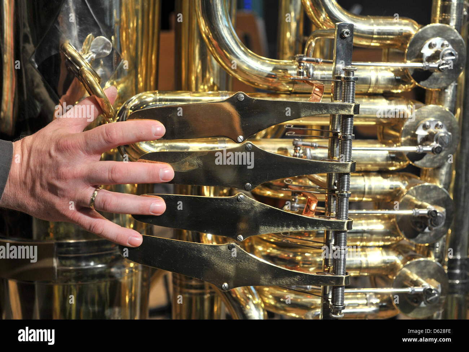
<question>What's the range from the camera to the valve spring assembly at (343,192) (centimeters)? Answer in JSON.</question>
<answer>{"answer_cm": 58.2}</answer>
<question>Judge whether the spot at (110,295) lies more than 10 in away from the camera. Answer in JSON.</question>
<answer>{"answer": true}</answer>
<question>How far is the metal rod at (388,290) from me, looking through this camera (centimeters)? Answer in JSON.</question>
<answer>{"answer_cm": 64.0}</answer>
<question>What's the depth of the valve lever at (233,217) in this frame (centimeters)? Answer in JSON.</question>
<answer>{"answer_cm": 58.7}</answer>
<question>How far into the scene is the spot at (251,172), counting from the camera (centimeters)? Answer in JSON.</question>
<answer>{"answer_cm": 57.9}</answer>
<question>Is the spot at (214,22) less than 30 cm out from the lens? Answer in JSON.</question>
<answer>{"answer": false}</answer>
